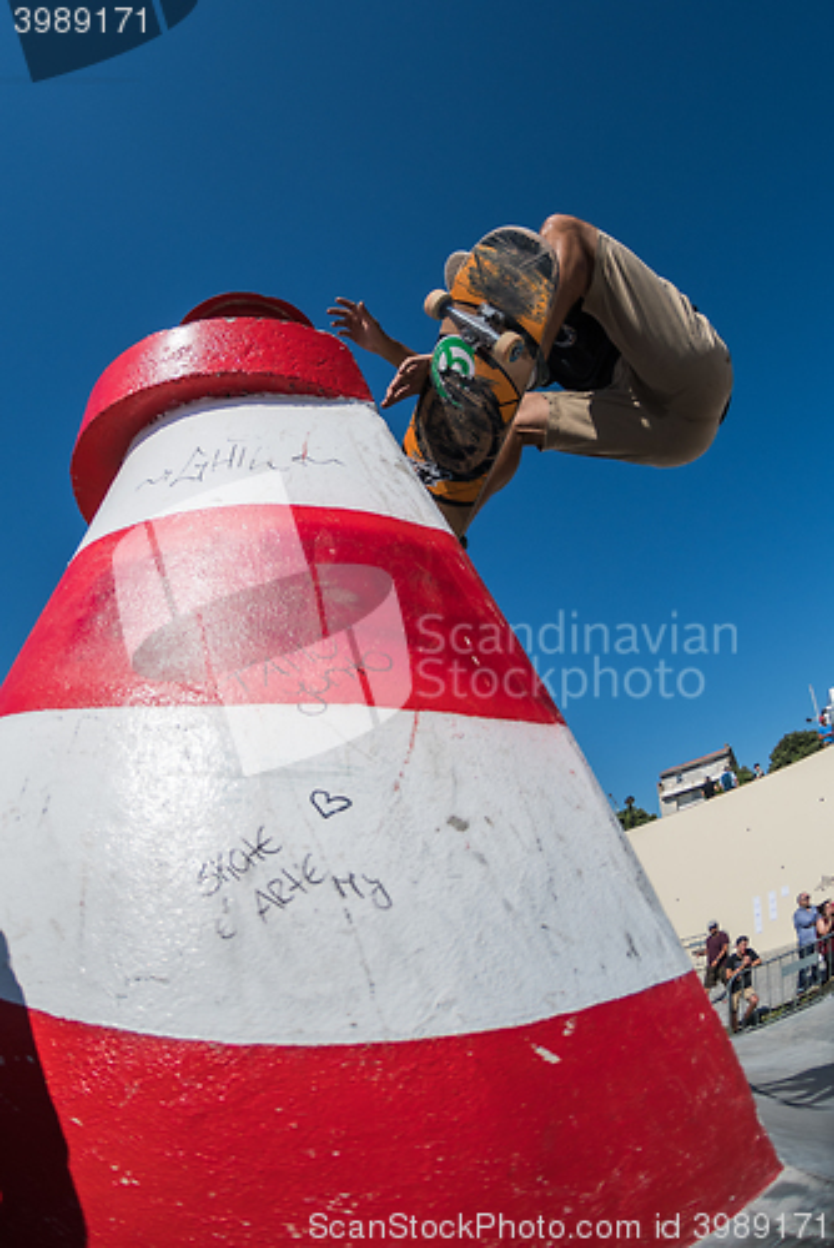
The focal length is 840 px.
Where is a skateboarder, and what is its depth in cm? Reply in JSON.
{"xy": [595, 360], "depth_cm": 244.3}
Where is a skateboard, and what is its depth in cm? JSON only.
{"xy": [480, 363], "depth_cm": 205.5}
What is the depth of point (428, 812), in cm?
130.2
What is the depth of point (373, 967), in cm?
119.3
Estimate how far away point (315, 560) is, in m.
1.539
